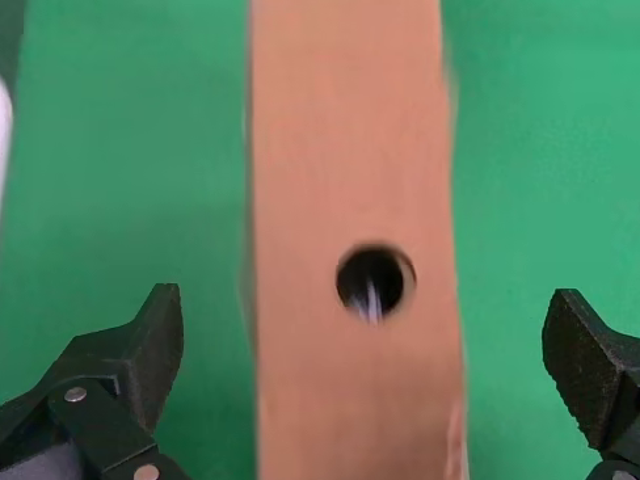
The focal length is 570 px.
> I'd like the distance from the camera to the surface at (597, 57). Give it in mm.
Around 426 millimeters
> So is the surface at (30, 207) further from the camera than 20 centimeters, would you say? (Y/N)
Y
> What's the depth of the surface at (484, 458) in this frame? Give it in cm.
Around 37.4 centimeters
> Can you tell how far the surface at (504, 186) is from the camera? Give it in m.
Around 0.410 meters
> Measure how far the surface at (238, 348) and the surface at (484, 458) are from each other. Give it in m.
Around 0.183 meters
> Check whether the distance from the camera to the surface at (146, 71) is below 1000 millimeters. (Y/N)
Y
